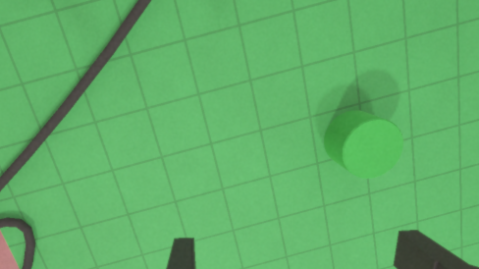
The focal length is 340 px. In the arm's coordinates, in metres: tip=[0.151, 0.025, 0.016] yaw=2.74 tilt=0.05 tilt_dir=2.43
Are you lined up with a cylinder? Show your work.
Cylinder: pixel (363, 143)
Going straight down, the gripper lands at: (230, 146)
Offset right in the image ≈ 0.070 m
Offset up in the image ≈ 0.006 m
Image right, in the arm's axes = (cos(yaw), sin(yaw)) = (cos(2.74), sin(2.74)) = (-0.920, 0.391)
Image up, in the arm's axes = (-sin(yaw), cos(yaw)) = (-0.391, -0.920)
Move = offset right × image right + offset up × image up = 0.070 × (-0.920, 0.391) + 0.006 × (-0.391, -0.920) = (-0.067, 0.022) m
Target = tip + move = (0.151, 0.025) + (-0.067, 0.022) = (0.084, 0.047) m
Length of the move = √((-0.067)² + 0.022²) = 0.071 m
Lined up (within 0.02 m)? 0.071 ≥ 0.02, so no
